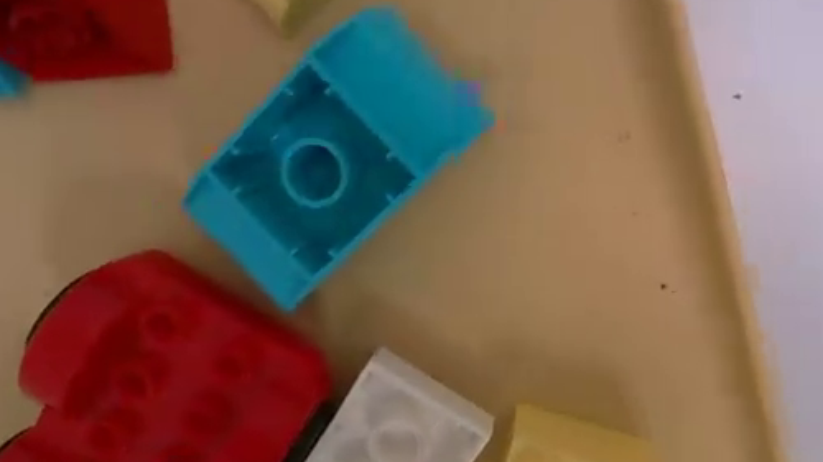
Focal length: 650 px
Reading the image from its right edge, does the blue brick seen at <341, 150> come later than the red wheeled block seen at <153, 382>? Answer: no
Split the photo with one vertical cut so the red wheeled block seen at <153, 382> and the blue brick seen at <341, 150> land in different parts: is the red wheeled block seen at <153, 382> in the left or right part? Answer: left
